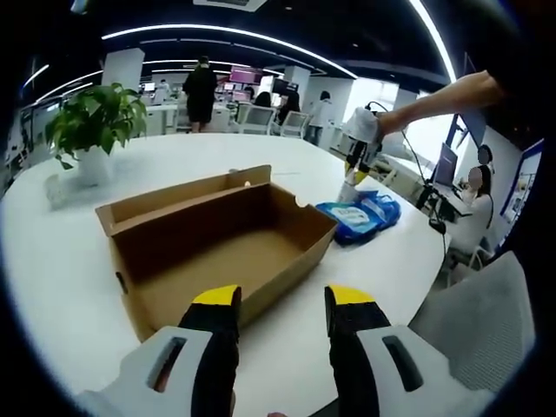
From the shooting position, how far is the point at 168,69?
4.006m

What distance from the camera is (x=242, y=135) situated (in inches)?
41.67

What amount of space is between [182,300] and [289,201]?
0.237 metres

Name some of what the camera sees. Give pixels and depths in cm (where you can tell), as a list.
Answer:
- brown cardboard shoe box (221,239): 31.0 cm
- potted plant (95,122)
- grey chair (486,321)
- round white table (52,261)

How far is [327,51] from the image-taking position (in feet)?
12.195

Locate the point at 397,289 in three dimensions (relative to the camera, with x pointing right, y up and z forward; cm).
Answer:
(22.2, -16.5, 28.6)

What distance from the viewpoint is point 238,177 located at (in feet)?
1.383

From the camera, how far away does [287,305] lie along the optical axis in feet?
0.772

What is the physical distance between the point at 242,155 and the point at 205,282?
59.3cm

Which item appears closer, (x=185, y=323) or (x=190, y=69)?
(x=185, y=323)

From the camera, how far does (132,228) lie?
0.556ft

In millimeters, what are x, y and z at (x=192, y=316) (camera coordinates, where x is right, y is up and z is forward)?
(-46, -55, 71)

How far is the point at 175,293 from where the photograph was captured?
20.0 cm

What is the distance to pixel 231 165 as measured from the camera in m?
0.607

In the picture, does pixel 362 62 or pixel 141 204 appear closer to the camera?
pixel 141 204

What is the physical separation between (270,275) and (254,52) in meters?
6.411

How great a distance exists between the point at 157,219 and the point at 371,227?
0.422 metres

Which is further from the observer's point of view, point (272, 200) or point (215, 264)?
point (272, 200)
